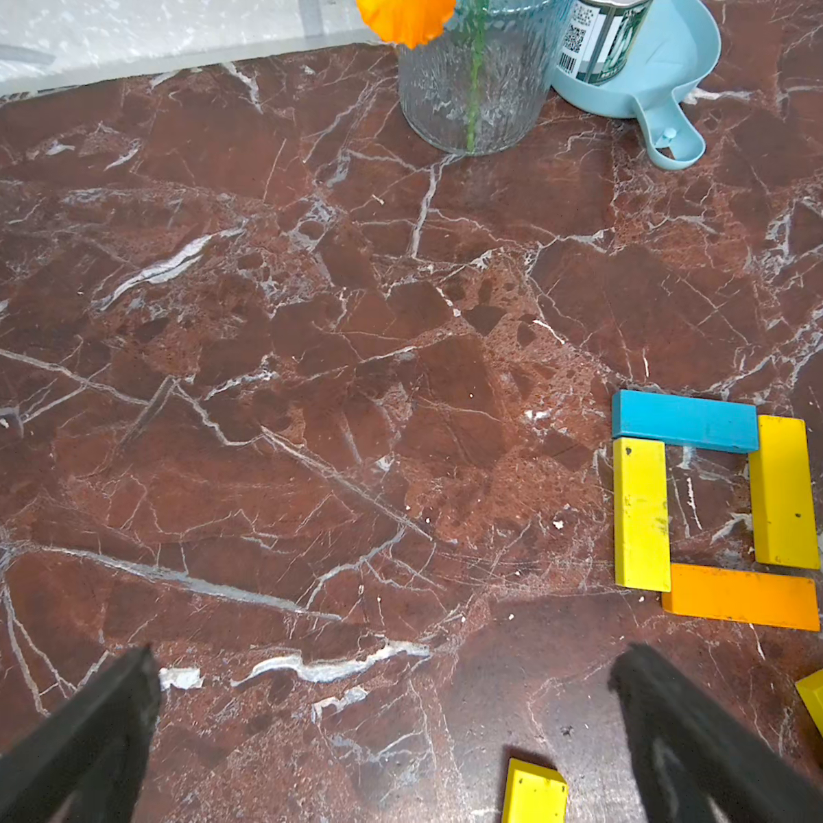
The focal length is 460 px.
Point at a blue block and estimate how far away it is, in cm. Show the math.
Position in the image: (680, 421)
Edges: (612, 412), (757, 430)
Span in the image = √((757 − 612)² + (430 − 412)²) = 146 px
True span ≈ 9.6 cm
Distance from the camera = focal length × true span / span in the image = 460 × 9.6 / 146 = 30.2 cm
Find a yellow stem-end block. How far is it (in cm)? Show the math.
Position in the image: (534, 790)
Edges: (506, 790), (567, 798)
Span in the image = √((567 − 506)² + (798 − 790)²) = 62 px
True span ≈ 3.4 cm
Distance from the camera = focal length × true span / span in the image = 460 × 3.4 / 62 = 25.2 cm
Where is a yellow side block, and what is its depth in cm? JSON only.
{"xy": [781, 464], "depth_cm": 30.2}
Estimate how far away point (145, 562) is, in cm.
31.0
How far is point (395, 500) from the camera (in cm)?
31.6
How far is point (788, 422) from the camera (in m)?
0.308
